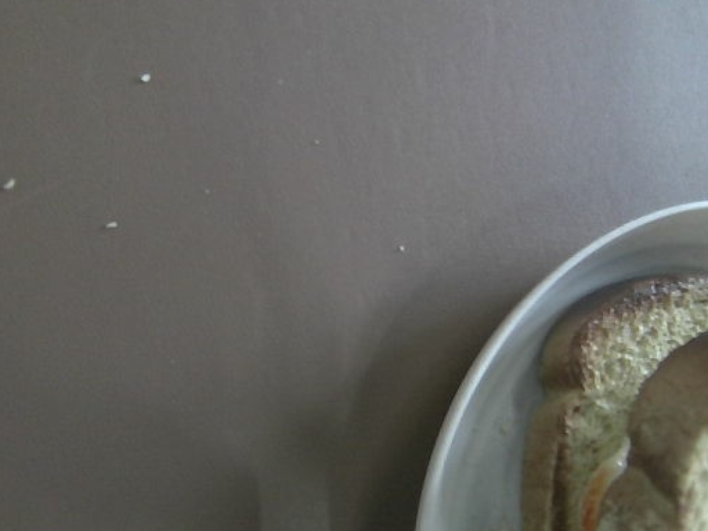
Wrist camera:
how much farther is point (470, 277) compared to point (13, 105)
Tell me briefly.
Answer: Seen from the camera, point (470, 277) lies further off than point (13, 105) by about 3.1 centimeters.
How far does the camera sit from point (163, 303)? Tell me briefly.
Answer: From the viewpoint of this photo, point (163, 303) is 15.7 centimeters away.
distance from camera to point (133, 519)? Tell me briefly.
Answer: The camera sees point (133, 519) at a depth of 15.3 centimeters.
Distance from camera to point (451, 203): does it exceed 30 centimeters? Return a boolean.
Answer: false
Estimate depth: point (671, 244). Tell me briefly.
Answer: The camera is separated from point (671, 244) by 17.6 centimeters.
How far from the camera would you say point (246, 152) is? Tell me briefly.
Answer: Point (246, 152) sits 16.0 centimeters from the camera.
